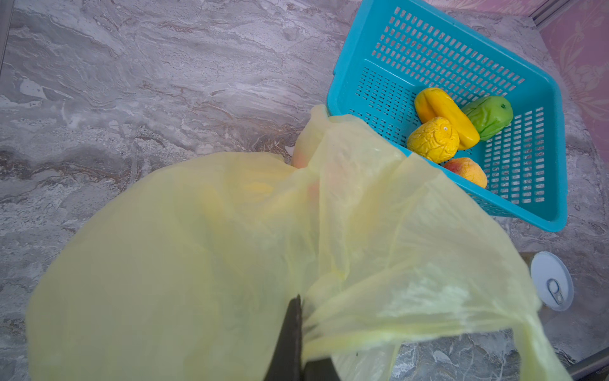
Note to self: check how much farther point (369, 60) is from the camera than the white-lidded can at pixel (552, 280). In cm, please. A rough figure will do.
That's about 11 centimeters.
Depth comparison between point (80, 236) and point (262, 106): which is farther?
Looks like point (262, 106).
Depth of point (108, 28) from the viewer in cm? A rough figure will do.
Depth: 33 centimeters.
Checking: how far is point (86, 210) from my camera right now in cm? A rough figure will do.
Somewhere near 27 centimeters.
